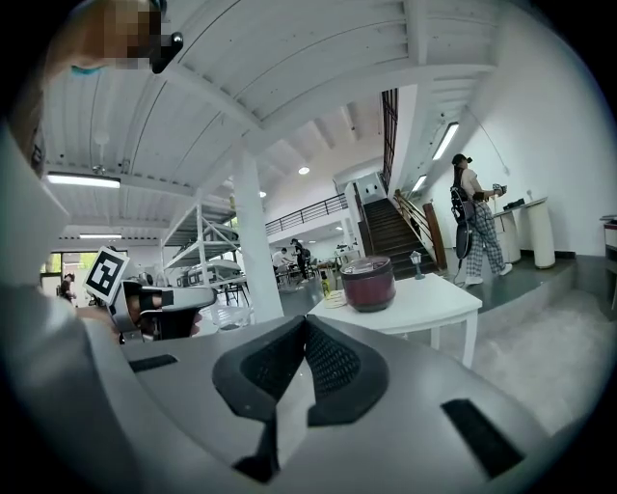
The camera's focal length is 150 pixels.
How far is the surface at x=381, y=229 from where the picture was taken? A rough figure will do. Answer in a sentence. Along the camera's viewing axis, the surface at x=381, y=229 is 4.4 meters out.
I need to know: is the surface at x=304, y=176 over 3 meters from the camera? yes
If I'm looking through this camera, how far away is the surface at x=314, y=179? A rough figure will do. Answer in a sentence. The surface at x=314, y=179 appears at a camera distance of 7.8 meters.
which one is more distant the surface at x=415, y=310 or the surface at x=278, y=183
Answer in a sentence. Of the two, the surface at x=415, y=310 and the surface at x=278, y=183, the farther is the surface at x=278, y=183.
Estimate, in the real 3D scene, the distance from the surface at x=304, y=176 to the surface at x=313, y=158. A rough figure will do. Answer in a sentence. The actual distance between the surface at x=304, y=176 and the surface at x=313, y=158 is close to 1.2 meters.
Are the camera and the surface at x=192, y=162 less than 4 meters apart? yes
